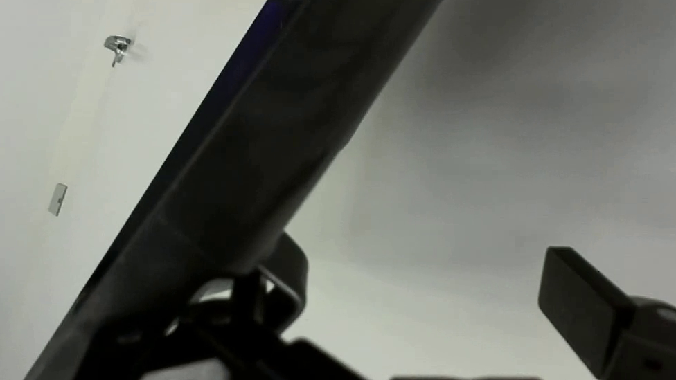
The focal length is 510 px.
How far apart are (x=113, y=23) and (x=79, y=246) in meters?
0.930

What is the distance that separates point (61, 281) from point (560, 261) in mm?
1701

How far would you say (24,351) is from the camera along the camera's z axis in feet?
5.277

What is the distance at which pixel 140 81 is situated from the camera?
1.469m

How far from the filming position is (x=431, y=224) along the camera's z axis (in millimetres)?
514

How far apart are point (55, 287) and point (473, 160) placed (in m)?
1.540

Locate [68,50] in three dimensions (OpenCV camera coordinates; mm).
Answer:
(-1098, -571, 2037)

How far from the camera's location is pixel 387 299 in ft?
1.715

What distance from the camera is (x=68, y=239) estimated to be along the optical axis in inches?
63.90

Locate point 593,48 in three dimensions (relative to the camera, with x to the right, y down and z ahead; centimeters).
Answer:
(21.6, -11.9, 45.1)

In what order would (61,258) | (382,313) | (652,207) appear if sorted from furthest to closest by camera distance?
(61,258)
(382,313)
(652,207)

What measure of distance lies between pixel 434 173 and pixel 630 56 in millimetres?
192

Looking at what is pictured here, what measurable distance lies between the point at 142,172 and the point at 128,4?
35.78 inches

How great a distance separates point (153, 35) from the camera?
1493 millimetres

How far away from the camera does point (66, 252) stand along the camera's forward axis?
1.592 metres

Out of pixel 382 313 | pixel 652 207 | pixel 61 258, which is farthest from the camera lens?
pixel 61 258

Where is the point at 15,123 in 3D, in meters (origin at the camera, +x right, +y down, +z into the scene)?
(-1.271, -0.263, 1.945)

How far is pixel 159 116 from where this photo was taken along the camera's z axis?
1.263 meters

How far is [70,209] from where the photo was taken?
1.695m

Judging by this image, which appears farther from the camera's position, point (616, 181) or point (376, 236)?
point (376, 236)

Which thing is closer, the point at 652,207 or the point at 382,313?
the point at 652,207

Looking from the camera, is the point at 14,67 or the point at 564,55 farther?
the point at 14,67

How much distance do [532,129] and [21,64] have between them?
82.75 inches
